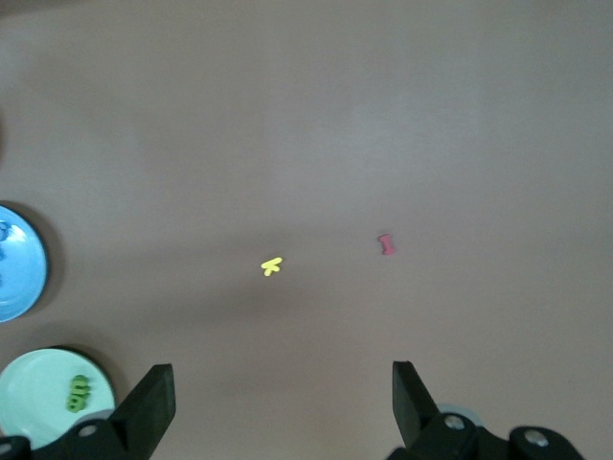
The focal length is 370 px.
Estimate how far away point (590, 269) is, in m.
0.59
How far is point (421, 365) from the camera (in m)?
0.62
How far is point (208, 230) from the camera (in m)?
0.60
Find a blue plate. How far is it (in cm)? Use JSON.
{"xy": [22, 251], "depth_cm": 59.7}
